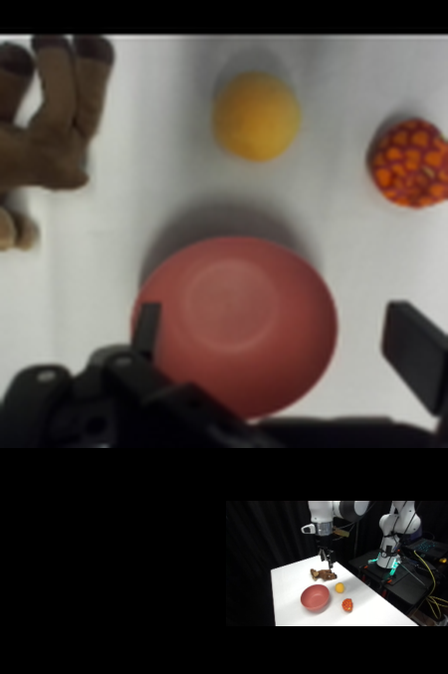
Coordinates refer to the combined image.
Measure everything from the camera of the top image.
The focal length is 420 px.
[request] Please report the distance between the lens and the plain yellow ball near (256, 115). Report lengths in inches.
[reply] 12 in
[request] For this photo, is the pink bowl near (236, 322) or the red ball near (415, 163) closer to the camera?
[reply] the red ball
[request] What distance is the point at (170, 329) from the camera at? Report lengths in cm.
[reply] 40 cm
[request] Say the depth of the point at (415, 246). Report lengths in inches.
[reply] 16 in
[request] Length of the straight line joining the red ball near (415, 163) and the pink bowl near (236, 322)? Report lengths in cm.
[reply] 21 cm
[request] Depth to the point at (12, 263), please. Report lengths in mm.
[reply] 389 mm
